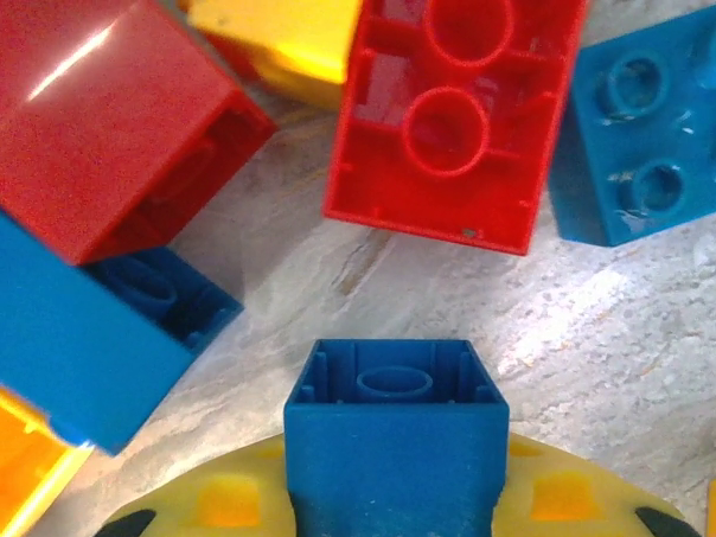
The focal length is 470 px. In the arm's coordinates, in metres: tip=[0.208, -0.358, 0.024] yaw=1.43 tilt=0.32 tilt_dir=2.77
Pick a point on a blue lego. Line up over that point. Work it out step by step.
Blue lego: pixel (396, 423)
Where the gripper would land: (389, 460)
Gap right in the picture: about -0.002 m
Gap up in the picture: about 0.021 m
Picture right, in the arm's axes = (cos(yaw), sin(yaw)) = (cos(1.43), sin(1.43)) = (0.140, 0.990)
Picture up, in the arm's axes = (-sin(yaw), cos(yaw)) = (-0.990, 0.140)
Move = gap right * picture right + gap up * picture up = -0.002 * (0.140, 0.990) + 0.021 * (-0.990, 0.140) = (-0.021, 0.001) m
Goal = tip + move = (0.208, -0.358) + (-0.021, 0.001) = (0.187, -0.357) m
Length of the move = sqrt((-0.021)^2 + 0.001^2) = 0.021 m
Lined up before the move (within 0.02 m)? 0.021 >= 0.02, so no
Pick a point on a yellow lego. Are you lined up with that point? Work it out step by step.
Yellow lego: pixel (288, 42)
Where the gripper would land: (389, 460)
Gap right in the picture: about -0.015 m
Gap up in the picture: about 0.070 m
Picture right, in the arm's axes = (cos(yaw), sin(yaw)) = (cos(1.43), sin(1.43)) = (0.140, 0.990)
Picture up, in the arm's axes = (-sin(yaw), cos(yaw)) = (-0.990, 0.140)
Move = gap right * picture right + gap up * picture up = -0.015 * (0.140, 0.990) + 0.070 * (-0.990, 0.140) = (-0.071, -0.005) m
Goal = tip + move = (0.208, -0.358) + (-0.071, -0.005) = (0.137, -0.363) m
Length of the move = sqrt((-0.071)^2 + (-0.005)^2) = 0.071 m
Lined up (within 0.02 m)? 0.071 >= 0.02, so no
